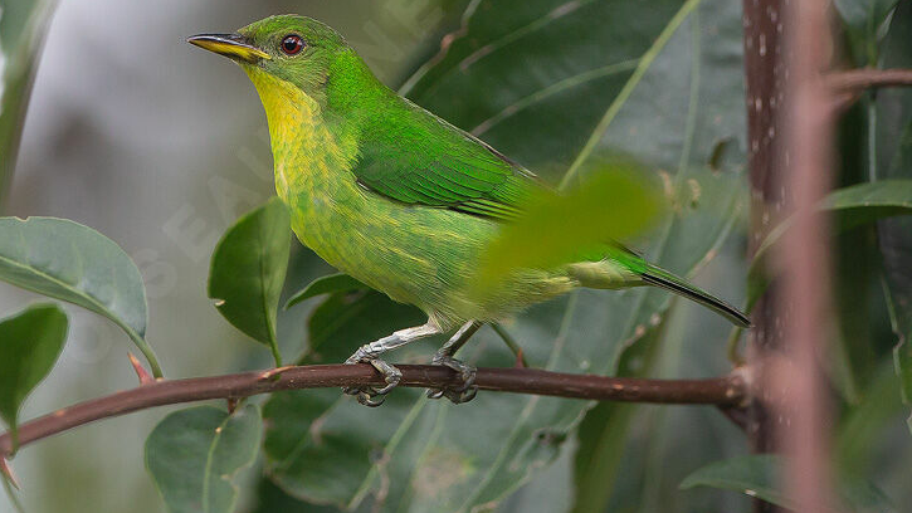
The depth of the green bird at pixel (x=405, y=194) is 0.40 m.
Weighing the spot at (x=11, y=248) against the spot at (x=749, y=375) for camera distance, the nearer is the spot at (x=11, y=248).
A straight line from the spot at (x=645, y=39) to the spot at (x=749, y=375) would be 0.09 m long.
The depth at the dark green leaf at pixel (x=59, y=265) is 0.30 m.
The green bird at pixel (x=405, y=194) lies at a distance from the dark green leaf at pixel (x=59, y=265) of about 0.12 m.
Looking through the camera, the spot at (x=645, y=39) is about 0.41 m away.
The camera sees the spot at (x=769, y=309) at a depth of 0.36 m.
